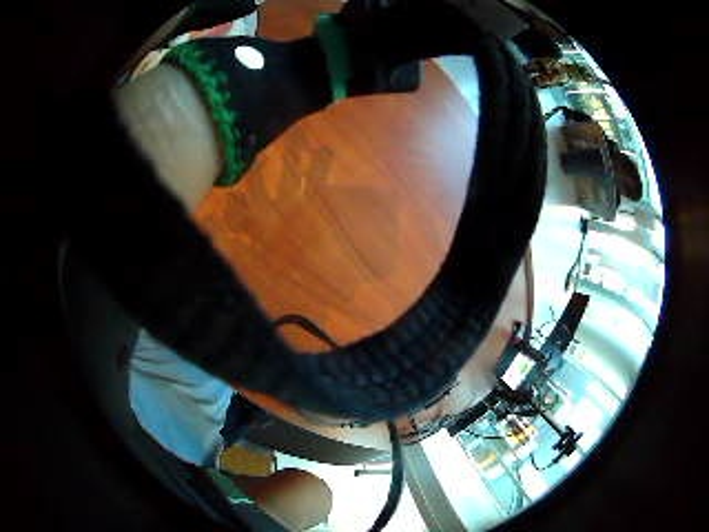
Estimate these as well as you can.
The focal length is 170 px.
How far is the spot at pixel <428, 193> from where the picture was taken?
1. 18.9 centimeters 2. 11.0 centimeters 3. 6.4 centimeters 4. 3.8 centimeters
1

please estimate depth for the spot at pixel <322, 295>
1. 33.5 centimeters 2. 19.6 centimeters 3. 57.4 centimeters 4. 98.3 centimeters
2

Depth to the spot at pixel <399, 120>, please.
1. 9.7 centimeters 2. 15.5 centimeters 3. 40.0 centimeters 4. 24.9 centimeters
2

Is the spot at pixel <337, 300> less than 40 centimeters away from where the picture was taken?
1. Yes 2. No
1

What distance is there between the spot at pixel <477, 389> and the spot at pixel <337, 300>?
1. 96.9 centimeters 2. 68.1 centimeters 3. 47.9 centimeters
3

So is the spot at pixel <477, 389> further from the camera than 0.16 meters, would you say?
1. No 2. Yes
2

